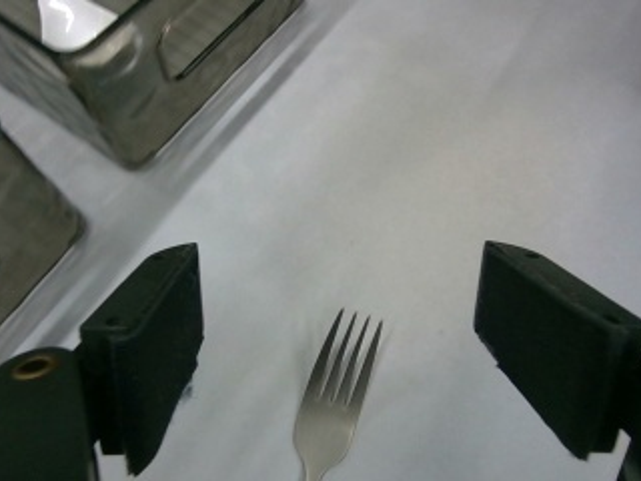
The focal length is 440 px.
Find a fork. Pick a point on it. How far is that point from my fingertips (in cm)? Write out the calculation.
Where the fingertips would meet: at (343, 269), depth ≈ 11.4 cm
Fork: at (337, 399), depth ≈ 18.0 cm
Forward = object depth − fingertip depth = 18.0 − 11.4 = 6.6 cm
Right of the fingertips ≈ 0.3 cm
Down from the fingertips ≈ 5.8 cm
Total distance = √(forward² + right² + down²) = √(6.6² + 0.3² + 5.8²) = 8.8 cm
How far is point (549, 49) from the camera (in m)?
0.257
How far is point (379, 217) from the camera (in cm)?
21.1
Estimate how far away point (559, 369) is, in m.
0.076
